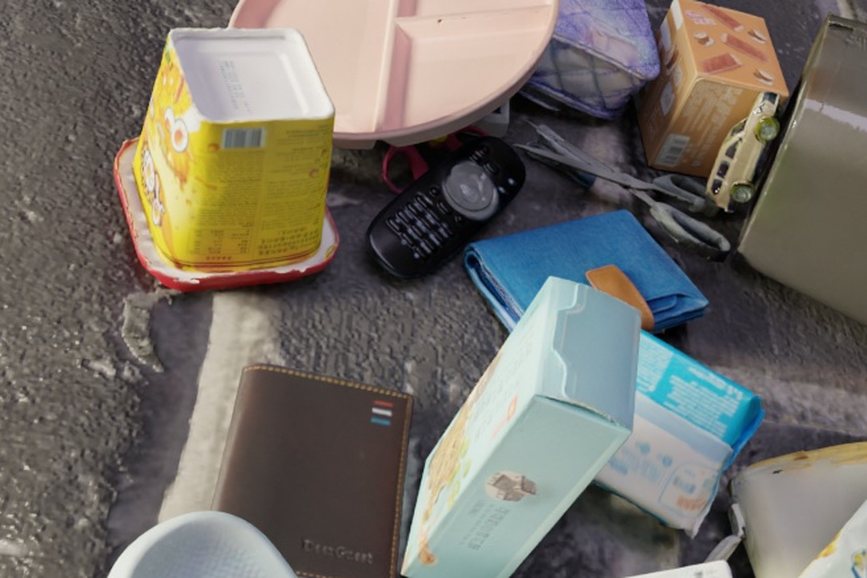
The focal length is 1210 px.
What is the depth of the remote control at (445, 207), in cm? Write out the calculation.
Opposite edges: (379, 266), (511, 147)
True size across the line of sight ≈ 11.5 cm
Apparent size = √((511 − 379)² + (266 − 147)²) = 178 px
Distance from the camera = focal length × true size ÷ apparent size = 1210 × 11.5 ÷ 178 = 78.2 cm
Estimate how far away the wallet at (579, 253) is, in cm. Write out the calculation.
Opposite edges: (466, 270), (685, 272)
True size across the line of sight ≈ 14.1 cm
Apparent size = √((685 − 466)² + (272 − 270)²) = 219 px
Distance from the camera = focal length × true size ÷ apparent size = 1210 × 14.1 ÷ 219 = 77.9 cm
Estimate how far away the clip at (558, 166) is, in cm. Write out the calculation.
Opposite edges: (531, 121), (590, 187)
True size across the line of sight ≈ 6.4 cm
Apparent size = √((590 − 531)² + (187 − 121)²) = 89 px
Distance from the camera = focal length × true size ÷ apparent size = 1210 × 6.4 ÷ 89 = 87.0 cm
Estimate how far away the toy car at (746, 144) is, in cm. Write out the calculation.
Opposite edges: (769, 91), (720, 209)
True size across the line of sight ≈ 9.2 cm
Apparent size = √((769 − 720)² + (209 − 91)²) = 128 px
Distance from the camera = focal length × true size ÷ apparent size = 1210 × 9.2 ÷ 128 = 87.0 cm
